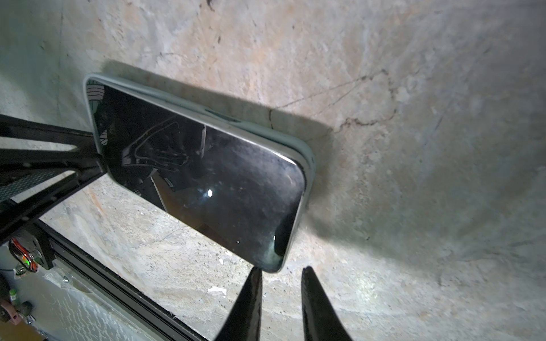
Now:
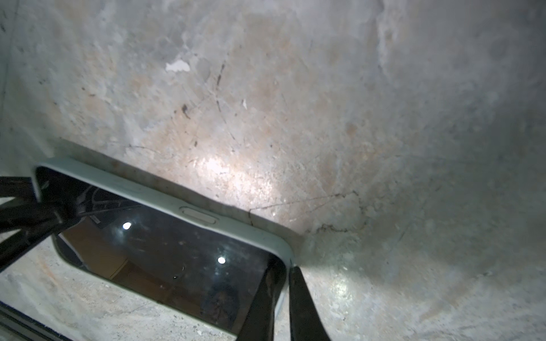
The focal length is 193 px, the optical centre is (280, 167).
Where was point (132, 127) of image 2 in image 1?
[162, 33]
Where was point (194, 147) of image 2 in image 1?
[218, 43]
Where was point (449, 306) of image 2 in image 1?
[497, 214]
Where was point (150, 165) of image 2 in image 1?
[178, 73]
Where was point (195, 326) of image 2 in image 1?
[217, 254]
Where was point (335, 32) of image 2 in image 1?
out of view
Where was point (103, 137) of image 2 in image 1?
[138, 49]
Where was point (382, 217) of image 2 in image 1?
[415, 100]
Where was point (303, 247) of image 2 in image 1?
[325, 150]
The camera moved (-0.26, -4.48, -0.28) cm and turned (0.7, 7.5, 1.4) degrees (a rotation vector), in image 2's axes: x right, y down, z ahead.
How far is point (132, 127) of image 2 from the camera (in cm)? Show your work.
In image 1: (162, 33)
Lens distortion: small, but non-square pixels can throw off triangulation
Estimated depth: about 9.5 cm
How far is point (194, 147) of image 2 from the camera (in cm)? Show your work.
In image 1: (218, 43)
Lens distortion: small, but non-square pixels can throw off triangulation
Estimated depth: about 9.1 cm
